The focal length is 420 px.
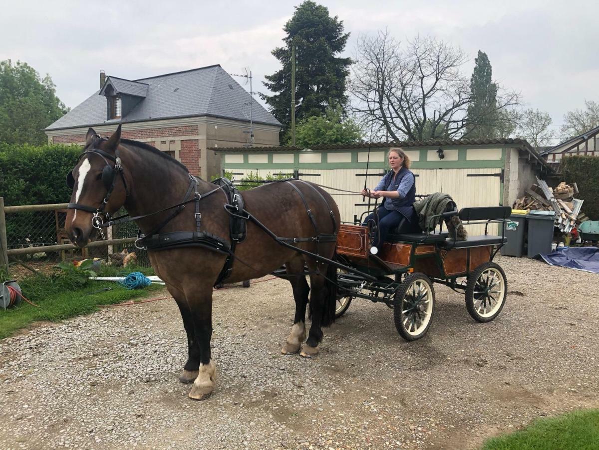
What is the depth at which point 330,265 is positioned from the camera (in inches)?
183

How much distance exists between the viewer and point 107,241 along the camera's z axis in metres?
7.03

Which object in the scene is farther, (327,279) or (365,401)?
(327,279)

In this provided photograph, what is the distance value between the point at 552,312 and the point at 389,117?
23.9m

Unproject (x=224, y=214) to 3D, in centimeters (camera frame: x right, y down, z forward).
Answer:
(-64, -9, 353)

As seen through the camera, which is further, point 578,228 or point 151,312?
point 578,228

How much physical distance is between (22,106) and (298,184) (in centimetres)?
4708

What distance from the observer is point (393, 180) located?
16.0 feet

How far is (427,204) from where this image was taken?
477 cm

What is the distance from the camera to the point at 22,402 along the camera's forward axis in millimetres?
3383

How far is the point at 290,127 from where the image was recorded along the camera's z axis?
1075 inches

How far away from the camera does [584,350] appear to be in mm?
4484

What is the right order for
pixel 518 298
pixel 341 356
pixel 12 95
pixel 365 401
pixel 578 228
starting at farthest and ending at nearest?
pixel 12 95 → pixel 578 228 → pixel 518 298 → pixel 341 356 → pixel 365 401

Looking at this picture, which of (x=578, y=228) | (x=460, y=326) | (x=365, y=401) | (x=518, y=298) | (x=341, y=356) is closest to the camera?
(x=365, y=401)

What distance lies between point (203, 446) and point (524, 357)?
3304mm

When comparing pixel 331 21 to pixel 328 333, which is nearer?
pixel 328 333

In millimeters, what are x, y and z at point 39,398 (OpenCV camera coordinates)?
(-2149, 1428, 3445)

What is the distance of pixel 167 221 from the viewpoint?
3.29 meters

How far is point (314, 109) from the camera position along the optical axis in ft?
85.6

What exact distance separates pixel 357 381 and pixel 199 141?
19.4m

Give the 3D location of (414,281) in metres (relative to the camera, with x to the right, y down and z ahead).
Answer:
(1.25, 0.61, 4.54)

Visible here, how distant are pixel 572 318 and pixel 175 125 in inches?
808

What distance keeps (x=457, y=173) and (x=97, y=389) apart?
10769 millimetres
